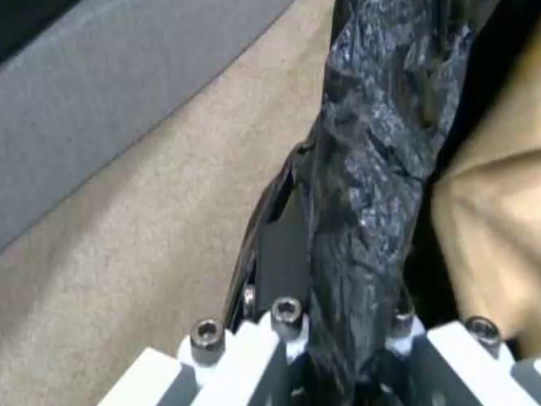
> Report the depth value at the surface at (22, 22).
Roughly 42.6 cm
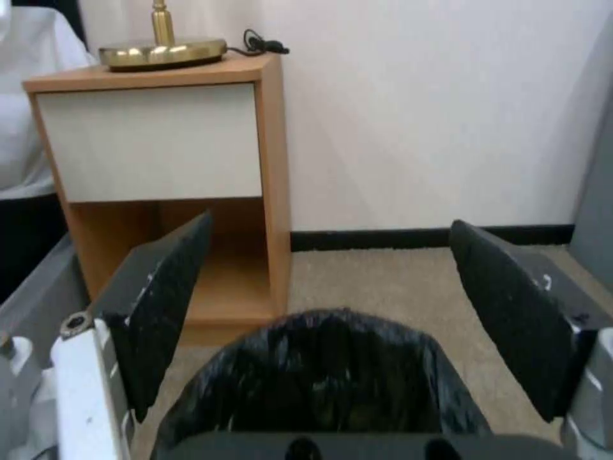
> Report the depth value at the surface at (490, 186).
Roughly 88.4 cm
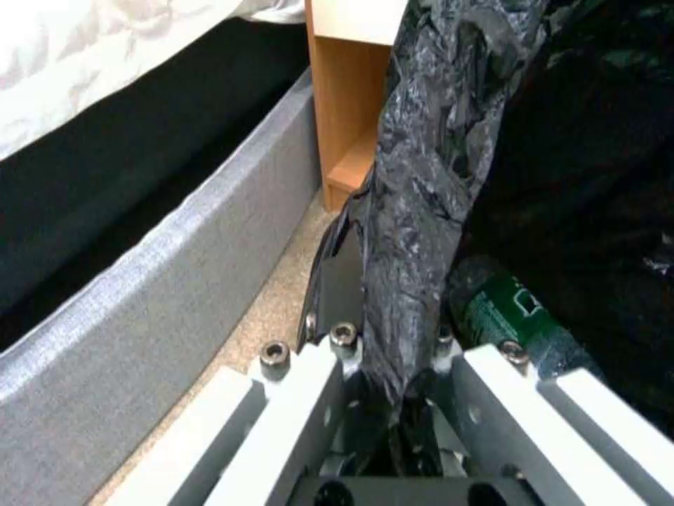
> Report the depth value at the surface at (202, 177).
Roughly 51.2 cm
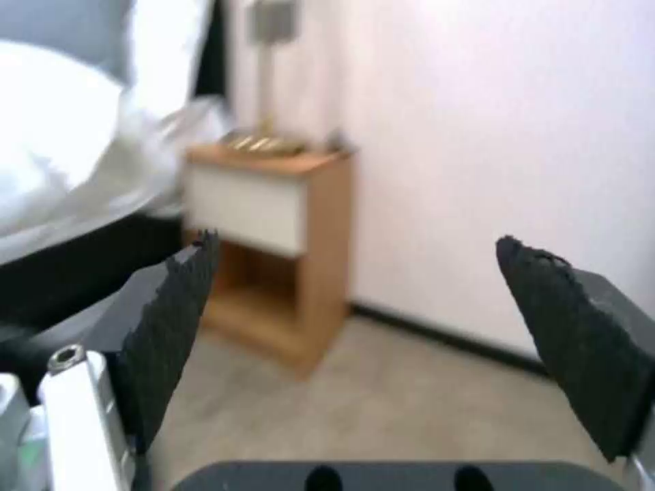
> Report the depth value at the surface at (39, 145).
Roughly 62.3 cm
